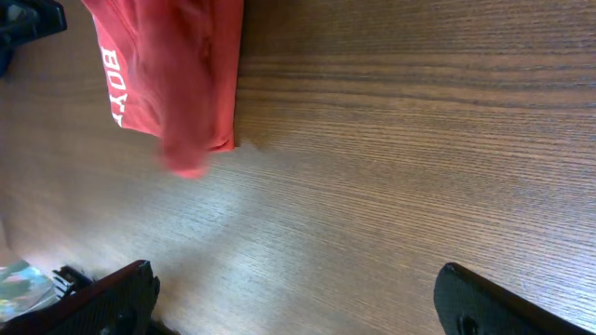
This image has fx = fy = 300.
Where's the lettered red cloth seen at <169, 40> relative to the claw, left or right? Reply in plain English. Answer: In this image, the lettered red cloth seen at <169, 40> sits on the gripper's left.
Tool tip moves 40 cm along its heading. Still short of the lettered red cloth seen at <169, 40> afterwards? Write 1 for yes and 0 for no. Answer: 0
